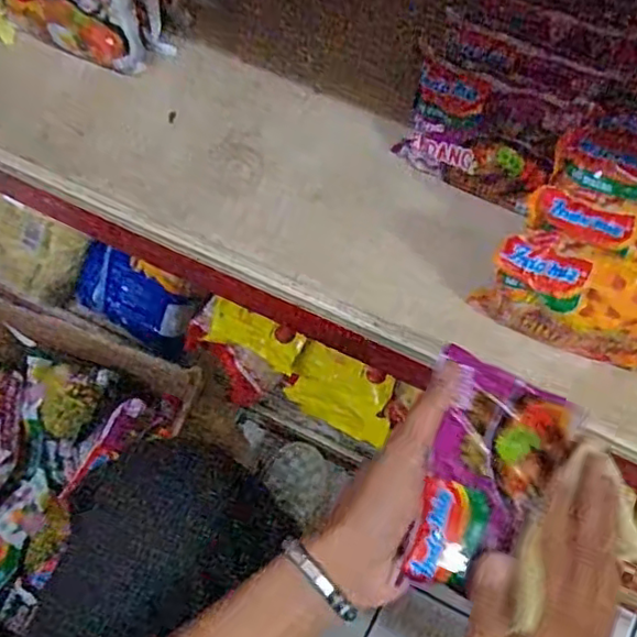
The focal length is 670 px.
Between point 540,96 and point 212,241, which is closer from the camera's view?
point 540,96

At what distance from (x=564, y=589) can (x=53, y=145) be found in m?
0.538

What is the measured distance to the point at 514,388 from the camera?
39.3 cm

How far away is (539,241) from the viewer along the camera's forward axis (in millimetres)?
423

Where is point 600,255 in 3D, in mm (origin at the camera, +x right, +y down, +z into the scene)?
(175, -39, 409)

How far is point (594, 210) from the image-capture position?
43.1 cm

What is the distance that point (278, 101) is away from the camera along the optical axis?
634 mm

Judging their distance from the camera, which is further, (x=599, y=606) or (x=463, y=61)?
(x=463, y=61)

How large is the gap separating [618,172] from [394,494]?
0.266 m

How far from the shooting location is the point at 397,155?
22.74 inches

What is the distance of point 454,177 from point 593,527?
299 mm

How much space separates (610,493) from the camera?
0.387 meters

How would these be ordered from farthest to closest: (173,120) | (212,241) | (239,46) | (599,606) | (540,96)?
(239,46)
(173,120)
(212,241)
(540,96)
(599,606)

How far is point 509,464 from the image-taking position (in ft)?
1.232

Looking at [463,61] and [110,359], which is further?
[110,359]

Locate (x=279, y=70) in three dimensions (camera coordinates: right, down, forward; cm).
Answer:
(-3.7, -24.3, 68.4)

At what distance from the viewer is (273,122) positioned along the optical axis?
61.6 cm

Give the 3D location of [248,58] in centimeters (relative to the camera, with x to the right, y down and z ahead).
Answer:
(-6.7, -25.3, 68.2)

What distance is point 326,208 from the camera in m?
0.561

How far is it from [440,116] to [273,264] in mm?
171

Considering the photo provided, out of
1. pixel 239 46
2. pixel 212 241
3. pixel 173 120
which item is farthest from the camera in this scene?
pixel 239 46

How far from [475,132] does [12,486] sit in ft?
1.853

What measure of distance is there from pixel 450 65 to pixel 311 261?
0.176m
